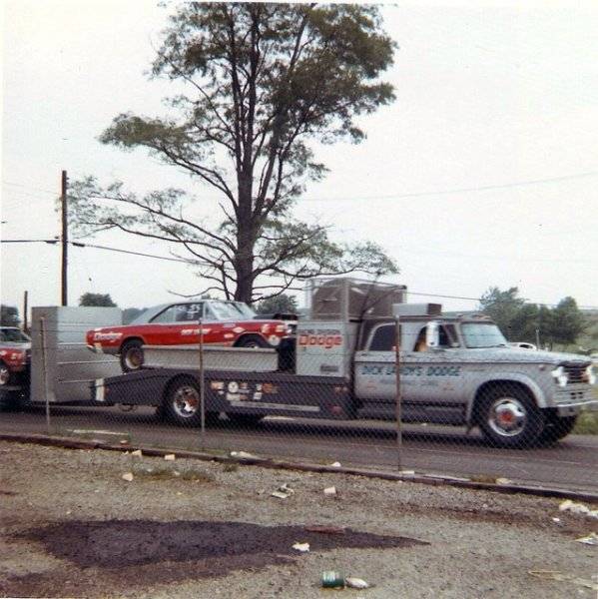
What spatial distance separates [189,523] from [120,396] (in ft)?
28.6

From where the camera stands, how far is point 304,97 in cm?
2719

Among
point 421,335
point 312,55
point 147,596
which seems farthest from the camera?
point 312,55

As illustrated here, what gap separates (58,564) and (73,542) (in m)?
0.56

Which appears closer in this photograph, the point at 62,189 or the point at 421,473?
the point at 421,473

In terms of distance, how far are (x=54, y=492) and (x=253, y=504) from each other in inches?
81.5

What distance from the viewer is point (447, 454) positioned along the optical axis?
1149 cm

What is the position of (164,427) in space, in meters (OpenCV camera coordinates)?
(-2.37, 2.26, 14.88)

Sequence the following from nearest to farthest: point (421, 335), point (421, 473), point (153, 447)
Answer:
point (421, 473), point (153, 447), point (421, 335)

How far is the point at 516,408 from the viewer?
12023mm

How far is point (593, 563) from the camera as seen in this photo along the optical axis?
624 centimetres

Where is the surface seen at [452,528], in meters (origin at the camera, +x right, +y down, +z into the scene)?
(1.31, 1.96, 7.23)

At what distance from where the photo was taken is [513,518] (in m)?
7.61

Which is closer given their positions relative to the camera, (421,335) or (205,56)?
(421,335)

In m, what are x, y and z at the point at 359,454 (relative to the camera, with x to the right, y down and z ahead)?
(0.82, 2.10, 11.45)

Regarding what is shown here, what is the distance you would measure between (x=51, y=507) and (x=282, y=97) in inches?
830

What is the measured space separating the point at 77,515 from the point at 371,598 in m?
3.23

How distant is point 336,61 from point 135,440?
17491 millimetres

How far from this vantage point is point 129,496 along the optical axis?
27.5 feet

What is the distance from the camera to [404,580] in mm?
5820

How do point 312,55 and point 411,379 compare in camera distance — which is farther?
point 312,55

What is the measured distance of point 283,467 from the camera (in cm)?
973

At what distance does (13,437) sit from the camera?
12.1 m
